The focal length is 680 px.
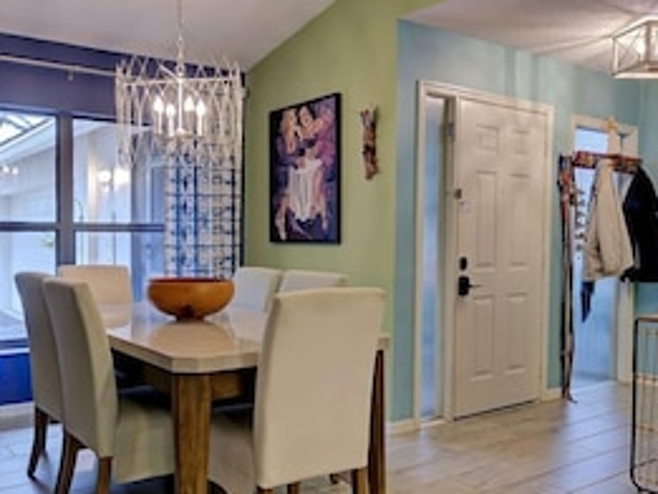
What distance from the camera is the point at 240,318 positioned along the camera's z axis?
3.04 m

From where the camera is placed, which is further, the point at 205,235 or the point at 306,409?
the point at 205,235

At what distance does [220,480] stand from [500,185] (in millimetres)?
2858

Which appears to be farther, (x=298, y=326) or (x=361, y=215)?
(x=361, y=215)

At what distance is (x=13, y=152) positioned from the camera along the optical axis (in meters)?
4.18

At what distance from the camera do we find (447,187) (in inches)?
166

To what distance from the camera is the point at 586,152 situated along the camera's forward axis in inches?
199

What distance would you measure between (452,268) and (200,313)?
1.86 metres

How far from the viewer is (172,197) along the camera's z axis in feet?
14.8

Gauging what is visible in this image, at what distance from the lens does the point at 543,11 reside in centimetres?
381

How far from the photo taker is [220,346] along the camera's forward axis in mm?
2269

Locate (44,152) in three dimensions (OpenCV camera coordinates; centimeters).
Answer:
(-189, -62, 426)

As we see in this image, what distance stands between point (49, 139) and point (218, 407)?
8.12 feet

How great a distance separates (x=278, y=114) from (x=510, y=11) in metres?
1.61

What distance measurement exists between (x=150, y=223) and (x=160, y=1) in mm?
1521

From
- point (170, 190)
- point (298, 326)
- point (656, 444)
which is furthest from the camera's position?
point (170, 190)

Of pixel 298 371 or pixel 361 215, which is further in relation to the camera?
pixel 361 215

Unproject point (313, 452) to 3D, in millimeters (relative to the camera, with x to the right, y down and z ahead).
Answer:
(-67, 699, 2300)

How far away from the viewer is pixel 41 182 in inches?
168

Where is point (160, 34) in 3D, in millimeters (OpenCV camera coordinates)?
(-1099, -1355, 4231)

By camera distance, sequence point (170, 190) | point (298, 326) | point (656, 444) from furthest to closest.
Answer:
1. point (170, 190)
2. point (656, 444)
3. point (298, 326)

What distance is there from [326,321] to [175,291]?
0.90 m

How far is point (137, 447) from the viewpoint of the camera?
2399 millimetres
